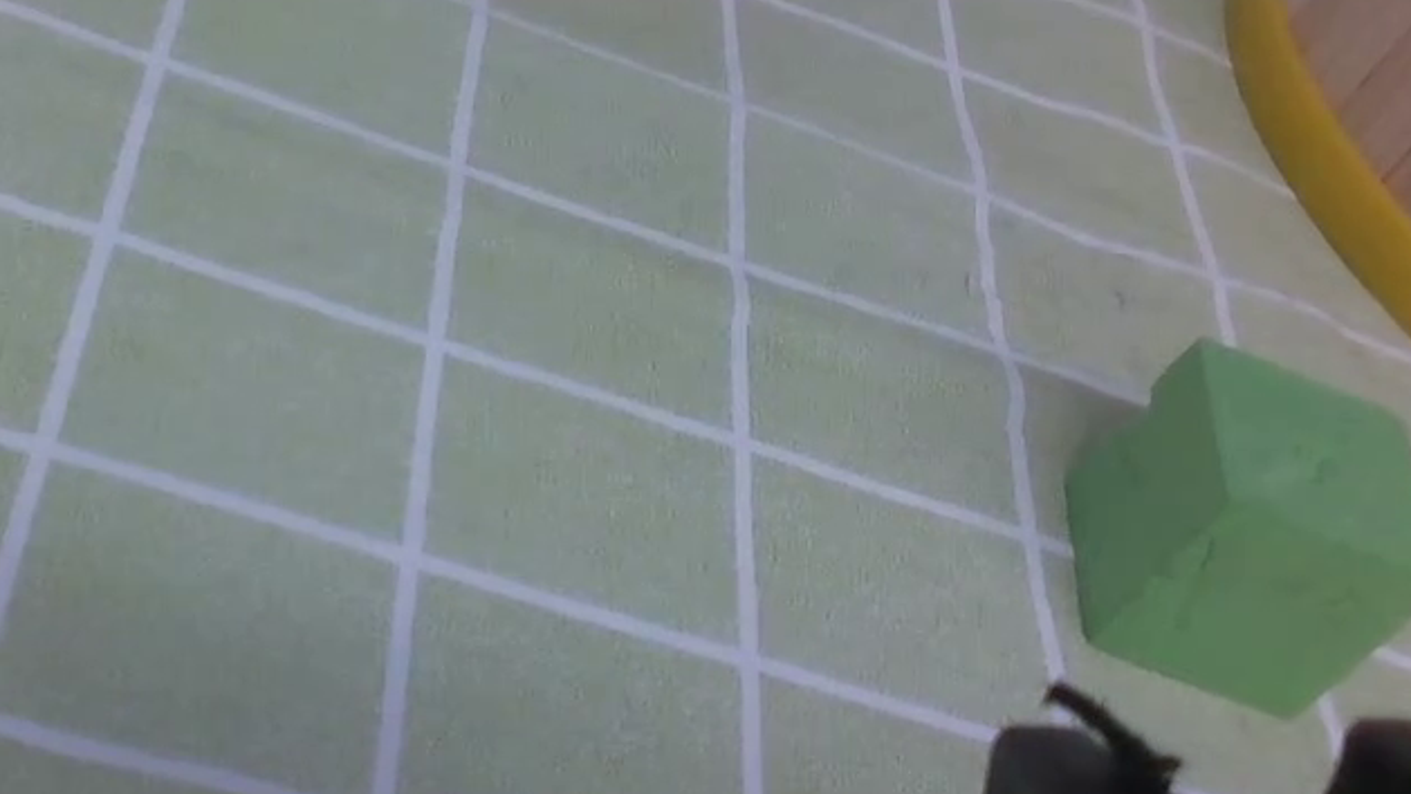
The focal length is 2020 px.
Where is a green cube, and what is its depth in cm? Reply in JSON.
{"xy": [1248, 519], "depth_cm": 27.7}
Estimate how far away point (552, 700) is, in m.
0.251
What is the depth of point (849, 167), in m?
0.355
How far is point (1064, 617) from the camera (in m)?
0.298
